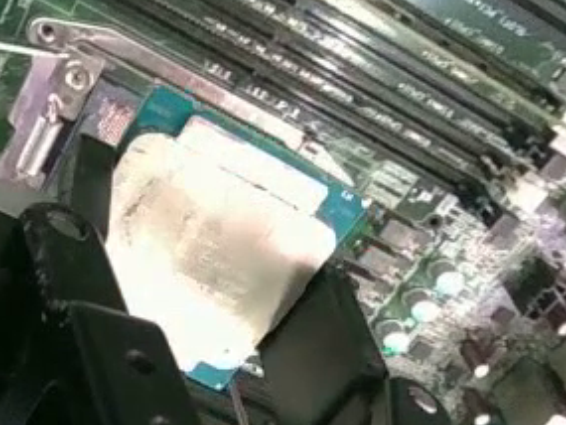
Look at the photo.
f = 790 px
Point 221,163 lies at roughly 0.139 m from the camera.
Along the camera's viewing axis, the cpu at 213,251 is 0.141 m out.
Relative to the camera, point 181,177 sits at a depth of 0.135 m.
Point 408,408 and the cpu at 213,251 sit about 0.043 m from each other.
